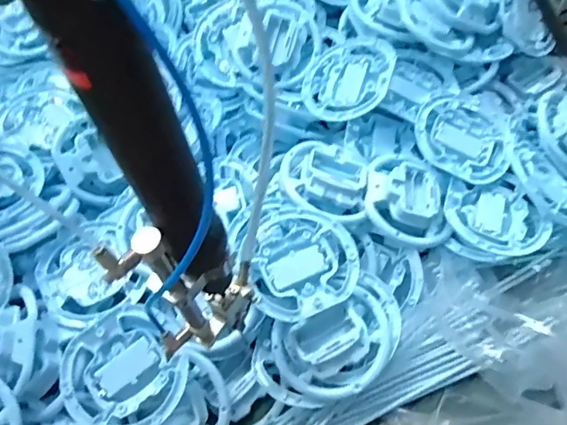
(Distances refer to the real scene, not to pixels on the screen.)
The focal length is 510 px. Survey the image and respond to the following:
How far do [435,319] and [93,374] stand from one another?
0.306m

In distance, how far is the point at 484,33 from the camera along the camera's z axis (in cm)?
58.7

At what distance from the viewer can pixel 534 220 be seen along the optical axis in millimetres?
506

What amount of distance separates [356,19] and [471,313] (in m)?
0.363

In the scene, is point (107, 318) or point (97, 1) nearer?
point (97, 1)

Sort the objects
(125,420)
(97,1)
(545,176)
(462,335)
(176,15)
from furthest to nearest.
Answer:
(176,15)
(545,176)
(462,335)
(125,420)
(97,1)

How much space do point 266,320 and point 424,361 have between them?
0.149 metres

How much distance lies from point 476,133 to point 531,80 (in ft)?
0.475

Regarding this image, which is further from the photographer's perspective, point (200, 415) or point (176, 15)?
point (176, 15)

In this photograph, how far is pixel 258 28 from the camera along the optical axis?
12.65 inches

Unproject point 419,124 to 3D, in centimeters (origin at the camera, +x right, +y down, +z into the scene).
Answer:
(14.0, -9.1, 52.3)

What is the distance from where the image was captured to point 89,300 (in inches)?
17.73

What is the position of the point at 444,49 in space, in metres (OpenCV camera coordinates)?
(0.180, -0.182, 0.570)

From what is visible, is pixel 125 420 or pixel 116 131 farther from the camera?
pixel 125 420

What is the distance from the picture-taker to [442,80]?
23.21 inches

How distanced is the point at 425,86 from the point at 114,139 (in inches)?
17.33

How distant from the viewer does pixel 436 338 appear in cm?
46.8

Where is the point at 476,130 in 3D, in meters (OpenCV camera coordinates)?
(0.207, -0.089, 0.548)

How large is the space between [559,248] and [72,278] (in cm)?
47.4

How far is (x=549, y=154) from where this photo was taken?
1.850 ft

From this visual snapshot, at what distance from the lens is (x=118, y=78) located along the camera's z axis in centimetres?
19.6

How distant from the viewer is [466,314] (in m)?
0.479

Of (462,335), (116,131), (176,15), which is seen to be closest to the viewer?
(116,131)
